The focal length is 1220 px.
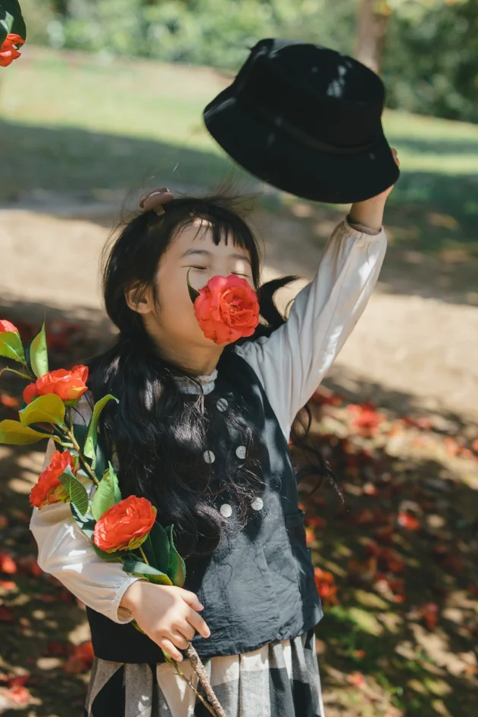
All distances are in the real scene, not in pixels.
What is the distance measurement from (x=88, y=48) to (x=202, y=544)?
34560 millimetres

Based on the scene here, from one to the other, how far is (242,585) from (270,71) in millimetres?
1020

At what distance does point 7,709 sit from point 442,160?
19.7m

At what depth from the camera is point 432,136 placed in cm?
2721

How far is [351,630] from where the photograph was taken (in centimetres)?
473

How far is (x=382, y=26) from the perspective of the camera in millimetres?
17953

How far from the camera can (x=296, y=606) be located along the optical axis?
239 cm

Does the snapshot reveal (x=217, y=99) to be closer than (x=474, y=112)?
Yes

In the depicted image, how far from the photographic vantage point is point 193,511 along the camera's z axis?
229 cm

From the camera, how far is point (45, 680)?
399 cm

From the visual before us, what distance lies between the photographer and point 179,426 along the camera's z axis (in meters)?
2.33

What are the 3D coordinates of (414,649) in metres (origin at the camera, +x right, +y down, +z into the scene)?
(0.70, 1.15, 4.83)

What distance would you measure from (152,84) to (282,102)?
2665cm

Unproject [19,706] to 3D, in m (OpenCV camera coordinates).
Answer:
(-0.69, 1.09, 3.78)

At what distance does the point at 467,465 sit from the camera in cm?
647

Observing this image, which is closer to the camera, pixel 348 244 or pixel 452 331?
pixel 348 244

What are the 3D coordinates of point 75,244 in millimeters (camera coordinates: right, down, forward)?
(-1411, -985, 10516)

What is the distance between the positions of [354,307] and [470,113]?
3680cm

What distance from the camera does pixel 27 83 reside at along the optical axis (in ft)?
78.4

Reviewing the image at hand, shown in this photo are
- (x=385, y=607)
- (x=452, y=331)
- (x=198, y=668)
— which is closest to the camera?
(x=198, y=668)

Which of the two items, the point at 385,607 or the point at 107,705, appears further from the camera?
the point at 385,607

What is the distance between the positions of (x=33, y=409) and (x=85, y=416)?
0.66ft

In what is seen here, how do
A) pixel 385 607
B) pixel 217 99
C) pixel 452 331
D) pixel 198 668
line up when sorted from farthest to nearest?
1. pixel 452 331
2. pixel 385 607
3. pixel 217 99
4. pixel 198 668
